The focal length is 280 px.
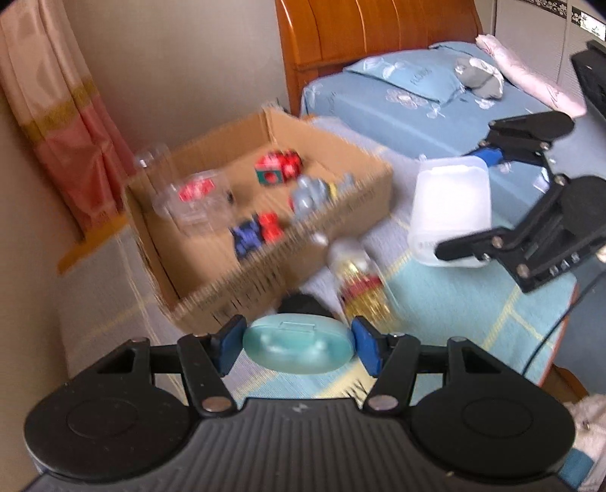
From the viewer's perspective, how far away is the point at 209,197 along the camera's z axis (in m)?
0.297

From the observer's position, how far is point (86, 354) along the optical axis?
0.241m

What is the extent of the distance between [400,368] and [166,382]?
0.774 feet

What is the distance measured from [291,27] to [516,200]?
89.6cm

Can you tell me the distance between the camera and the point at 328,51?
0.888 metres

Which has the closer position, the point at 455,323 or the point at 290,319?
the point at 290,319

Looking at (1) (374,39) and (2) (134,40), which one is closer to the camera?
(2) (134,40)

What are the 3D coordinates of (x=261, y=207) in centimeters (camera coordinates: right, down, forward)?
(-4.7, -5.4, 33.3)

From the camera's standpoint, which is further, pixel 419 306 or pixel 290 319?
pixel 419 306

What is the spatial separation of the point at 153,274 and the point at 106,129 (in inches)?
25.36

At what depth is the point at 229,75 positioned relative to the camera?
36.40 inches

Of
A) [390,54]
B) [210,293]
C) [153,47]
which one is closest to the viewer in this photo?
[210,293]

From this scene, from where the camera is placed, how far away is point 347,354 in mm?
127

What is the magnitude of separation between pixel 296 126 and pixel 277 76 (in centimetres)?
90.9

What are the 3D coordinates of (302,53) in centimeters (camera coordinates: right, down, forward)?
(0.5, -72.9, 84.3)

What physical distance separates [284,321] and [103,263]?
0.331 m

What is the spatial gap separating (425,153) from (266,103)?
766mm

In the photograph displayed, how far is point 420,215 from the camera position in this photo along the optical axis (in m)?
0.198

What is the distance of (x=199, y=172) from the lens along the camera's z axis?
390mm

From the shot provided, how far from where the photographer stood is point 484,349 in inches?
8.49

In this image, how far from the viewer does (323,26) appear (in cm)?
81.1

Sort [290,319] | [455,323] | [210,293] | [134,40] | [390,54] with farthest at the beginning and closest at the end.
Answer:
[390,54]
[134,40]
[455,323]
[210,293]
[290,319]

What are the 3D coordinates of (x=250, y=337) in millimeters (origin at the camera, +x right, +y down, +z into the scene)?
(-24, 40, 129)
